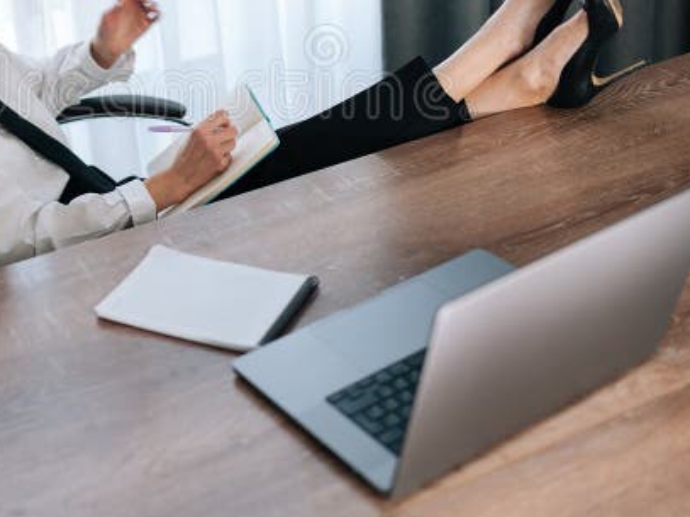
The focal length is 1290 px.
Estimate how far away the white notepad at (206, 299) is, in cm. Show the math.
Endpoints: (95, 312), (317, 282)
Physical span ≈ 26.0 cm
Span in pixels = √((317 - 95)² + (312 - 282)²) = 224 px
Depth = focal length × physical span / span in pixels = 1290 × 26.0 / 224 = 149.7 cm
